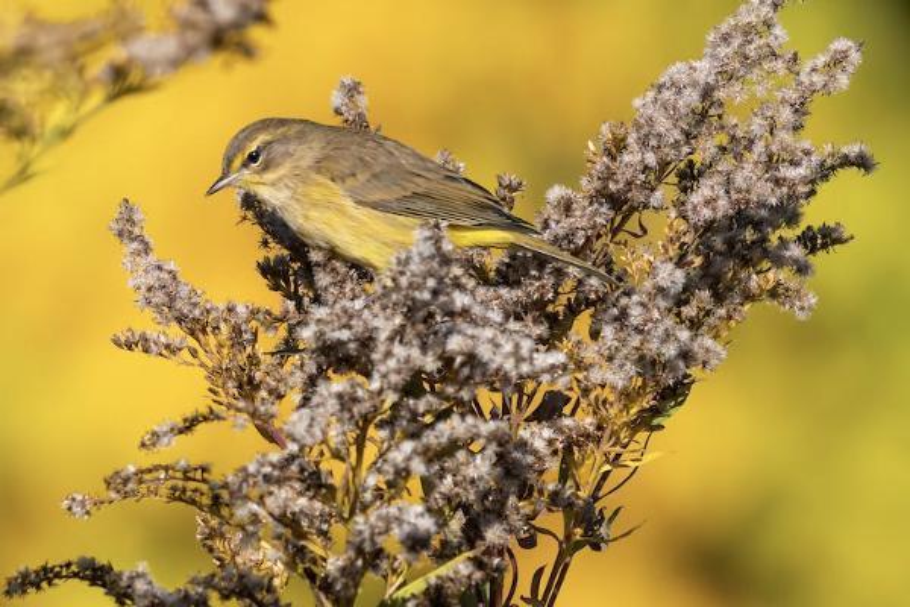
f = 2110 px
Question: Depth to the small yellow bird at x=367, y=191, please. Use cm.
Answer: It's about 66.0 cm away.

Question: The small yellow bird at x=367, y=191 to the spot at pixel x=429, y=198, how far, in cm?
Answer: Straight line: 3.2 cm.

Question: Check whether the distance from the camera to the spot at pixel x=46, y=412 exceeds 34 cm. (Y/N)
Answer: Y.

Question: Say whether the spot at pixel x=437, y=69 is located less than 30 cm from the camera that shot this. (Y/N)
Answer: N.

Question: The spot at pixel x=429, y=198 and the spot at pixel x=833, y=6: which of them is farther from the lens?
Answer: The farther one is the spot at pixel x=833, y=6.

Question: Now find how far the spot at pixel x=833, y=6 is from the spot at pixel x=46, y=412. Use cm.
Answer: 31.6 cm

